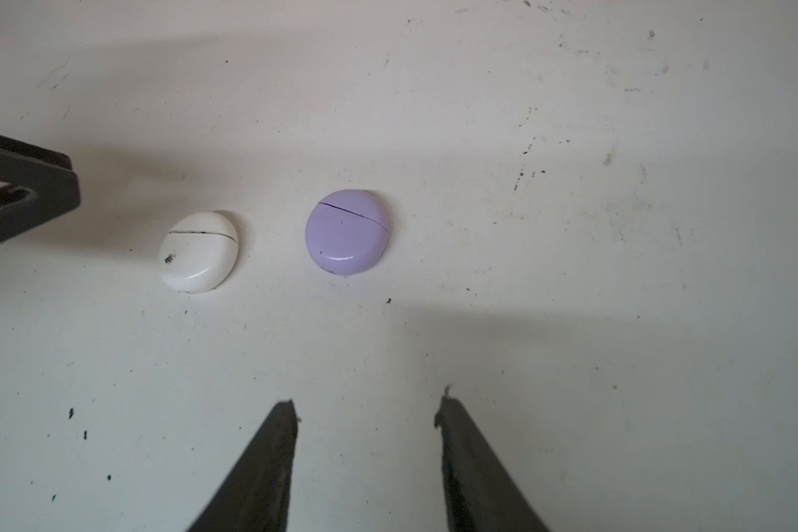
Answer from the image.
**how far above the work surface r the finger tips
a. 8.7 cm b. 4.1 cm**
a. 8.7 cm

